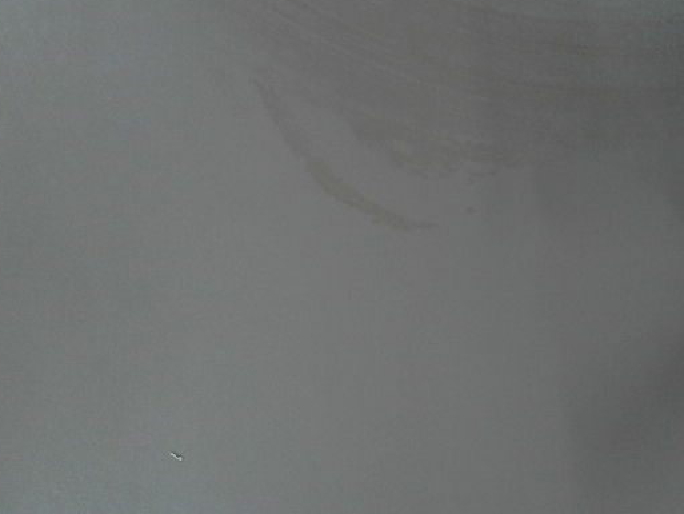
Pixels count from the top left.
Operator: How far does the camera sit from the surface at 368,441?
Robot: 0.337 m
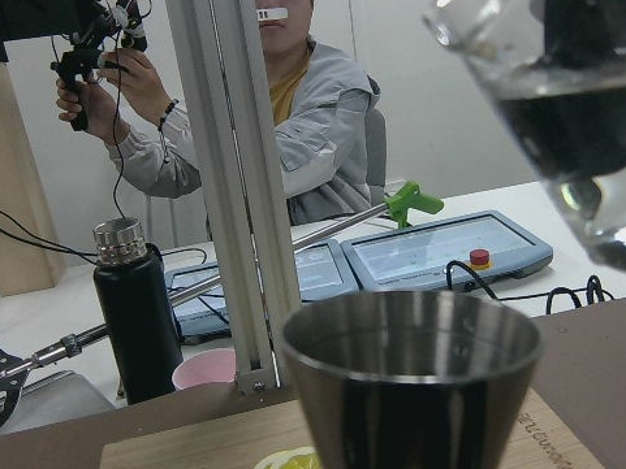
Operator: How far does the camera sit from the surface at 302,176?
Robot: 1.172 m
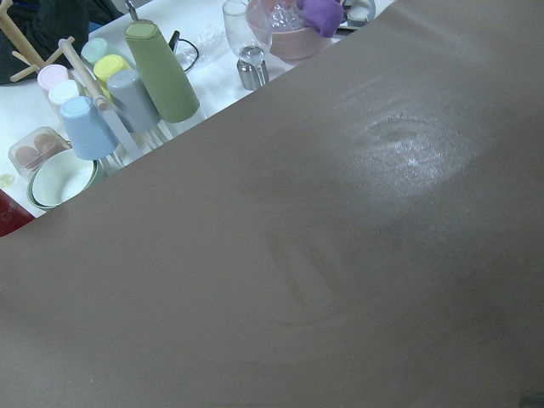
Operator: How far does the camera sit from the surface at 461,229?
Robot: 0.440 m
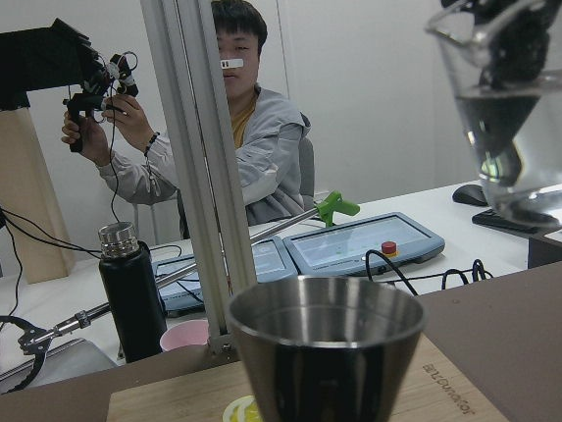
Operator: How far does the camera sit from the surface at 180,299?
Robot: 0.830 m
